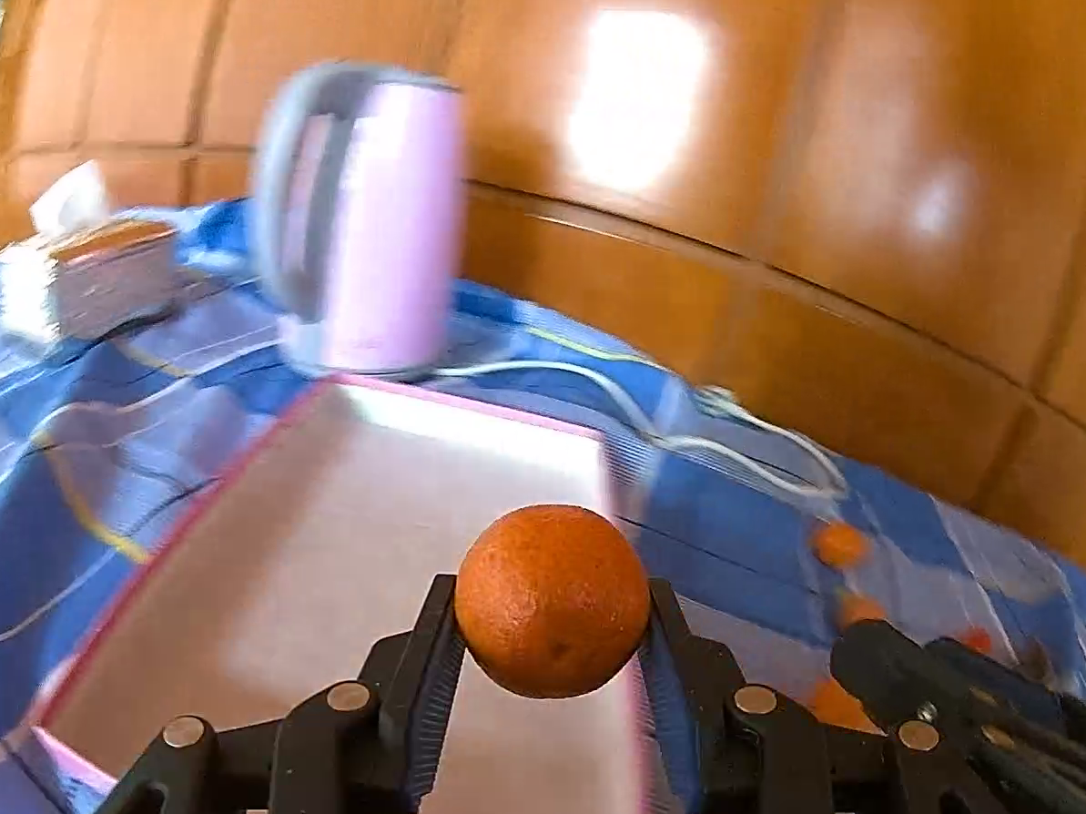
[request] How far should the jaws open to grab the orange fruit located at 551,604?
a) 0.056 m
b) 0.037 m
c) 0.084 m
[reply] b
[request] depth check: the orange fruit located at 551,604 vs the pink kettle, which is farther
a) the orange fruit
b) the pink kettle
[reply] b
